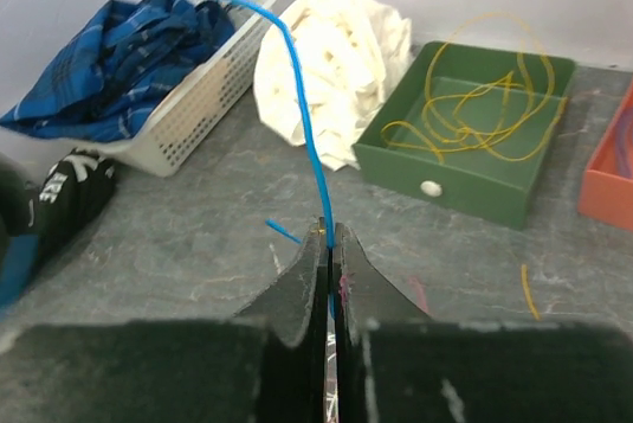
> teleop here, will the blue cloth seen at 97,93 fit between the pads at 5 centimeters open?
no
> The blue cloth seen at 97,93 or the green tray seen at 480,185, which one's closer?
I'd say the green tray.
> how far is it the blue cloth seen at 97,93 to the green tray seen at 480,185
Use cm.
Best guess: 42.5 centimeters.
